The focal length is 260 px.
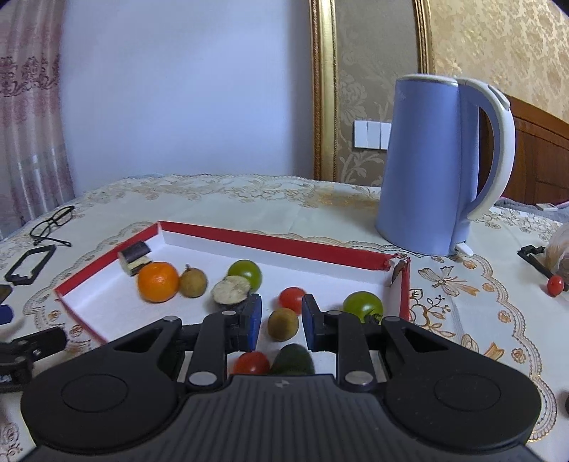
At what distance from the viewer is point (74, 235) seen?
1.303 feet

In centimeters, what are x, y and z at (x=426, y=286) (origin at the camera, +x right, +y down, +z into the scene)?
(15.6, 5.4, 25.4)

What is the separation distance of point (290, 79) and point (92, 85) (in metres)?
0.91

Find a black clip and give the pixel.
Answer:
(532, 251)

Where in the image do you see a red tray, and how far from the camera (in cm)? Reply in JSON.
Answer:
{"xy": [270, 240], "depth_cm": 29.5}

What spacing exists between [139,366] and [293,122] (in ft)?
3.06

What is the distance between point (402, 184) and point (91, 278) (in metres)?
0.40

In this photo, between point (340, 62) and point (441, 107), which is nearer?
point (441, 107)

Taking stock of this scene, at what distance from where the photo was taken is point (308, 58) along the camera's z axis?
0.76m

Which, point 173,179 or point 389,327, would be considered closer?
point 389,327

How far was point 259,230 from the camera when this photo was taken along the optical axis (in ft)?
1.27

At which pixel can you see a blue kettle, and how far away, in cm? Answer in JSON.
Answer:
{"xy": [436, 167], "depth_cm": 27.0}

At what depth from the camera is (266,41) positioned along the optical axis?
74.7 centimetres

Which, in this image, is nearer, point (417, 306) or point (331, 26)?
point (417, 306)

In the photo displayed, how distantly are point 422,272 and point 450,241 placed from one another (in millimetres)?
68

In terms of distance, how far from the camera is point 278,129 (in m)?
0.89

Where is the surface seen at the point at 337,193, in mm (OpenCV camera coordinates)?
(115, -89, 533)

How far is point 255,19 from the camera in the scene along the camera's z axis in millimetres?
707

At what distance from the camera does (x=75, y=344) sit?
0.18m

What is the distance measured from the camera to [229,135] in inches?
36.01

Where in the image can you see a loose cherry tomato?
[555, 285]
